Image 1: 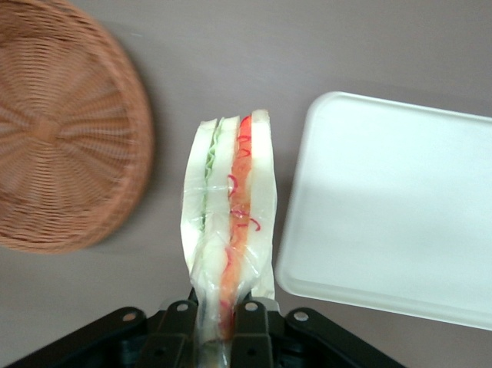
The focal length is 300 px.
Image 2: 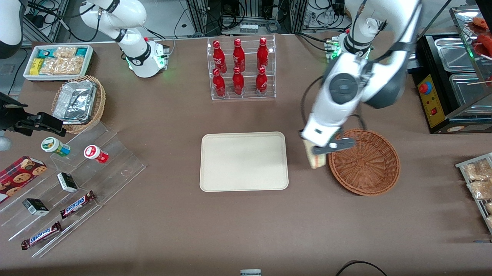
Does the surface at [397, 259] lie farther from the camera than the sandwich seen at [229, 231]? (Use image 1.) Yes
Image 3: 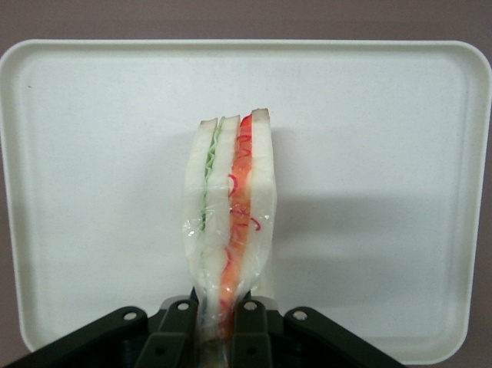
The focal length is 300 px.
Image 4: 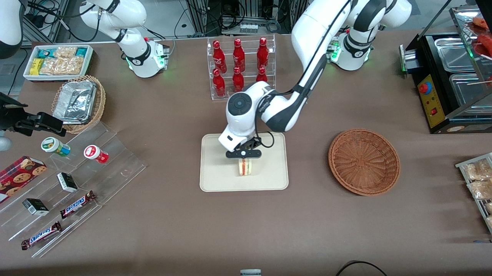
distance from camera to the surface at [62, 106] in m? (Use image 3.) 0.237 m
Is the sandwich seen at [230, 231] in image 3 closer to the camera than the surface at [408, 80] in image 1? Yes
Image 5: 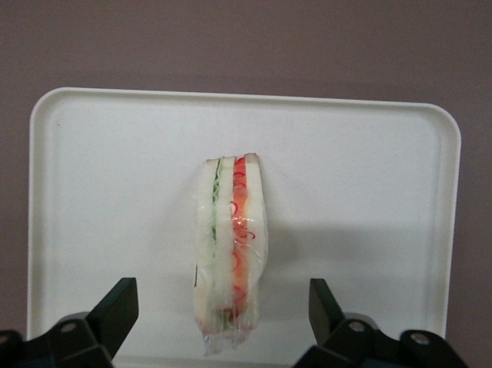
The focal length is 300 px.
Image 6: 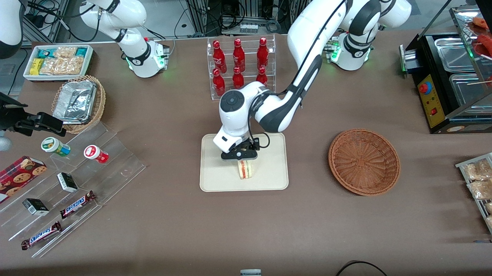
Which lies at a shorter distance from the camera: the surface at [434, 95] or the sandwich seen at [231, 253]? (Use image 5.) The sandwich seen at [231, 253]
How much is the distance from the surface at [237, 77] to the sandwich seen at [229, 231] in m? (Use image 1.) 0.263 m
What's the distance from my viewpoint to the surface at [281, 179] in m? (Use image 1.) 0.379 m
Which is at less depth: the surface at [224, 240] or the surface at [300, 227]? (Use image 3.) The surface at [224, 240]
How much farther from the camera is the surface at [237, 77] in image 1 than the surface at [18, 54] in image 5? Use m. 0.087 m
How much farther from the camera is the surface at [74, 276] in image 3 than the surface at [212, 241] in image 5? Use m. 0.063 m
